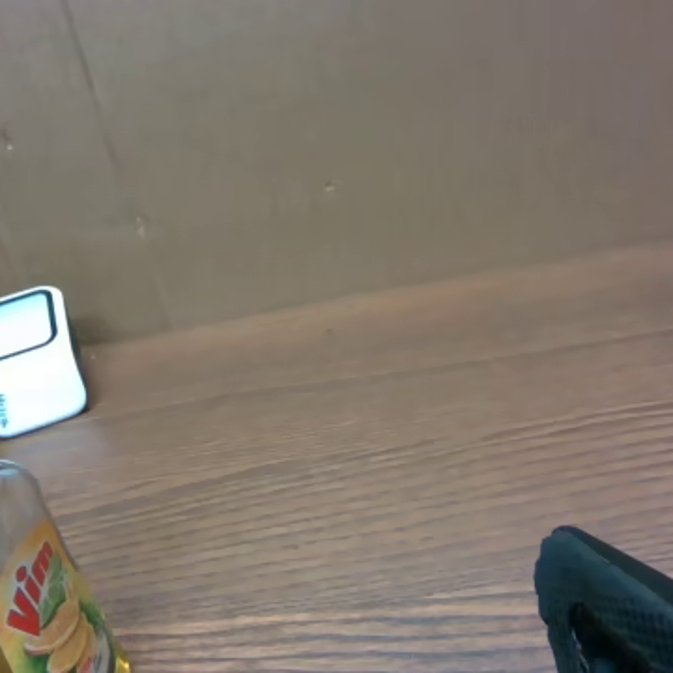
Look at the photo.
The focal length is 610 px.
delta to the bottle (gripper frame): 8.6 centimetres left; 11.4 centimetres down; 8.6 centimetres forward
